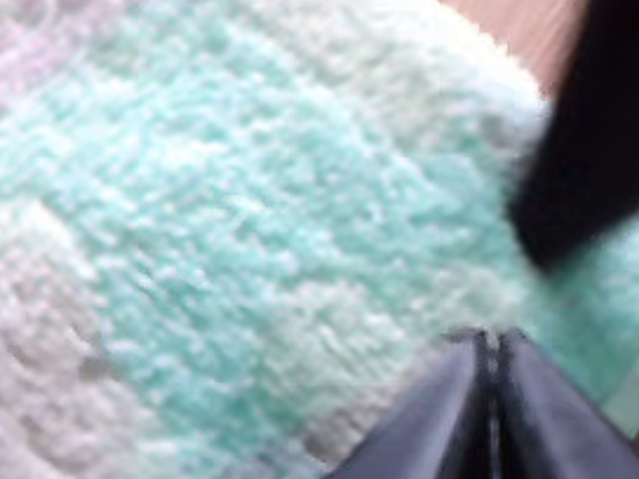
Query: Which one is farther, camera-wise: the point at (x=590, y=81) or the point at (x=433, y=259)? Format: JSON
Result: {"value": "point at (x=433, y=259)"}
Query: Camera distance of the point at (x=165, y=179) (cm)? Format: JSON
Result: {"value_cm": 14.3}
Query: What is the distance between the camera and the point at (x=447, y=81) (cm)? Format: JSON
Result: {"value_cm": 15.3}
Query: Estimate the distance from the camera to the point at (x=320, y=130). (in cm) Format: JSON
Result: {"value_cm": 14.8}
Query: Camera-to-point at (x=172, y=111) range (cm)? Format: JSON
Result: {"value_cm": 14.6}
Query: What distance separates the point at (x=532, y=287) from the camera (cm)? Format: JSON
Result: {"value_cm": 14.2}
